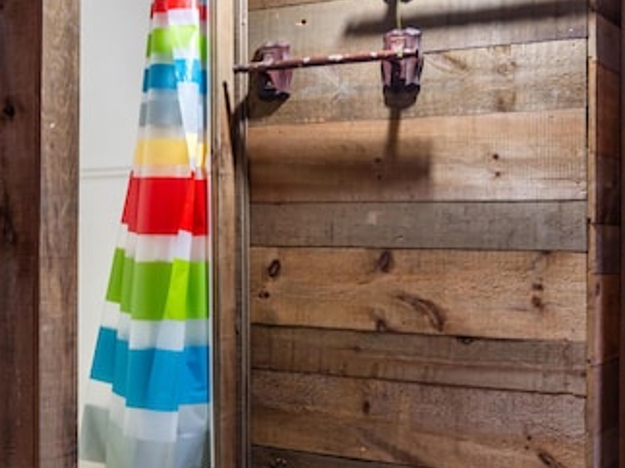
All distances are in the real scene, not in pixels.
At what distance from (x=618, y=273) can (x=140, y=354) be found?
1.22 meters

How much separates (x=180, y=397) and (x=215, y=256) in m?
0.38

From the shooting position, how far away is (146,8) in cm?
287

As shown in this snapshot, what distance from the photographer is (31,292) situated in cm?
190

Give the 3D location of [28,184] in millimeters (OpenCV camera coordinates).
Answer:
(-576, -100, 1917)

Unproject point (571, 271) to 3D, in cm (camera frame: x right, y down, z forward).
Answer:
(59, 9, 203)

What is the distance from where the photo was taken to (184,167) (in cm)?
238

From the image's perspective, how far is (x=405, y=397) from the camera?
227 centimetres

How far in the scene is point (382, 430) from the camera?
2301 millimetres

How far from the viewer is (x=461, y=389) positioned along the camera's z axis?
2.18 m

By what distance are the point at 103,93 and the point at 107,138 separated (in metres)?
0.15

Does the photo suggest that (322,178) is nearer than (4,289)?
No

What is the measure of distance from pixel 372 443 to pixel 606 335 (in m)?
0.65

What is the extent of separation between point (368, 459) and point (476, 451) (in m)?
0.30

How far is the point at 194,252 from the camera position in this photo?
2.40 metres

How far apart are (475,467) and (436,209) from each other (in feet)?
2.07

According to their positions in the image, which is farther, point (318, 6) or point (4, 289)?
point (318, 6)

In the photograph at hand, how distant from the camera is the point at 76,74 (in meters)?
1.98

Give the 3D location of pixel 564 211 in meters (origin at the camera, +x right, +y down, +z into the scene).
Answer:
(0.58, -0.05, 2.04)

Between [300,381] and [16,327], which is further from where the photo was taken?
[300,381]

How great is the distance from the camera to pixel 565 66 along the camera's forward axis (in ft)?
6.69
